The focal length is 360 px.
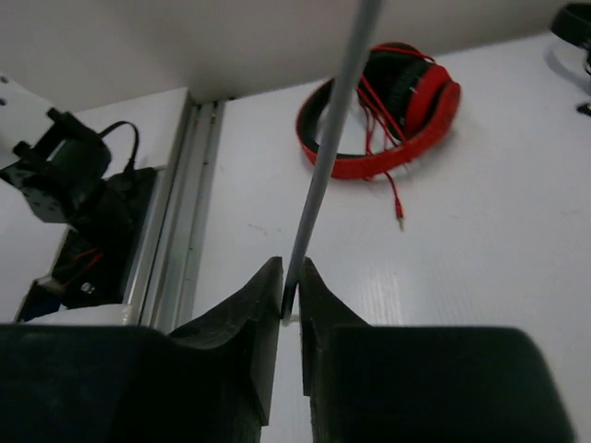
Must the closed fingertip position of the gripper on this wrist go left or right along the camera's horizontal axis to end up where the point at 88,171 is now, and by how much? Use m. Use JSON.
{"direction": "left", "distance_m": 0.199}

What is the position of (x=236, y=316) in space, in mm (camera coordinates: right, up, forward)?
(-16, -23, 86)

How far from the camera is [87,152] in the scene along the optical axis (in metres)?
0.341

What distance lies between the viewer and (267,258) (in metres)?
0.379

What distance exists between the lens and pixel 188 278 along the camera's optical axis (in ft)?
1.274

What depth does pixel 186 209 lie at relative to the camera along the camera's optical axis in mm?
458

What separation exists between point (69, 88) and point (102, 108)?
5.8cm

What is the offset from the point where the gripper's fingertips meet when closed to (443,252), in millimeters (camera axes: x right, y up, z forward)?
(138, -13, 192)

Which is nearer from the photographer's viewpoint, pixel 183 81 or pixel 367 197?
pixel 367 197

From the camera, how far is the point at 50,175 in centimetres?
31.9

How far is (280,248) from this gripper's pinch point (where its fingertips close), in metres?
0.234

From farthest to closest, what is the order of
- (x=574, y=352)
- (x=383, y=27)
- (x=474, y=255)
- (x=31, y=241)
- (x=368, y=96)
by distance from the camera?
(x=383, y=27) → (x=31, y=241) → (x=368, y=96) → (x=474, y=255) → (x=574, y=352)

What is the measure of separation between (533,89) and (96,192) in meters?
0.525

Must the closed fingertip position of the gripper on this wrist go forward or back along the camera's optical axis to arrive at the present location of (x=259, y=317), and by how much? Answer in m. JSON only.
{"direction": "back", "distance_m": 0.061}

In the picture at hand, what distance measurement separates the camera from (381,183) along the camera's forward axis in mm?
407

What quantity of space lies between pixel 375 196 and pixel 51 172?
0.313 m

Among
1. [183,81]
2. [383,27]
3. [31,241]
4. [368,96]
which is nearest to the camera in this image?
[368,96]

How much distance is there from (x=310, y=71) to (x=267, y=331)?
57.1 centimetres

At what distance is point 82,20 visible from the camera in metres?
0.534

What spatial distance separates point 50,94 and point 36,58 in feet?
0.209

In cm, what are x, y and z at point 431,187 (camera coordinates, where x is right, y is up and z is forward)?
(13.8, 3.3, 38.9)

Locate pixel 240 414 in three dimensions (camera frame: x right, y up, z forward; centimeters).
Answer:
(-1.2, -3.7, 6.8)

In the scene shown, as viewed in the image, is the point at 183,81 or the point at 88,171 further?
the point at 183,81

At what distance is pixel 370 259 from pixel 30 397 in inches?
13.17

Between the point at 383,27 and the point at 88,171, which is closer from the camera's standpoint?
the point at 88,171

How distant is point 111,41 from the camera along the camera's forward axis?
0.559 metres

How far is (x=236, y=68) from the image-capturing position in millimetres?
597
